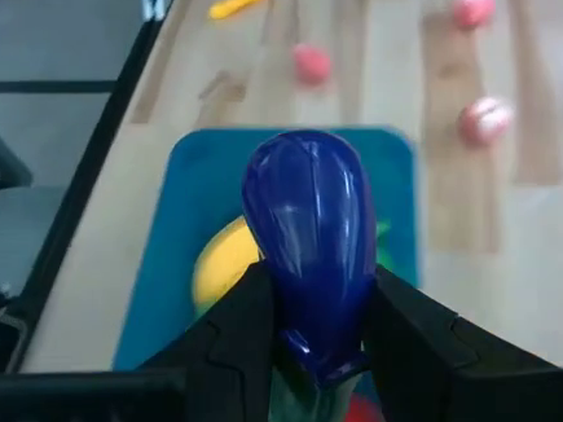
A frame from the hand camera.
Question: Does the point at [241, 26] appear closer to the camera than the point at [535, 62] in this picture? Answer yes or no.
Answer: no

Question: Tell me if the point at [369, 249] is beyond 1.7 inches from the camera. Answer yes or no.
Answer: yes

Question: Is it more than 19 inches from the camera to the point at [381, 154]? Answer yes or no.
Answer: no

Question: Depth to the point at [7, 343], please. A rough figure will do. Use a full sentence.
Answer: Looking through the camera, the point at [7, 343] is about 9 inches away.

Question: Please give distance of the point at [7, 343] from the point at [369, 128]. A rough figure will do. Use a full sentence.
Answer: distance from the point at [7, 343] to the point at [369, 128] is roughly 9 inches

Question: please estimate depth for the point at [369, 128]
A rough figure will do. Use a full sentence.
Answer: The image puts the point at [369, 128] at a depth of 8 inches.

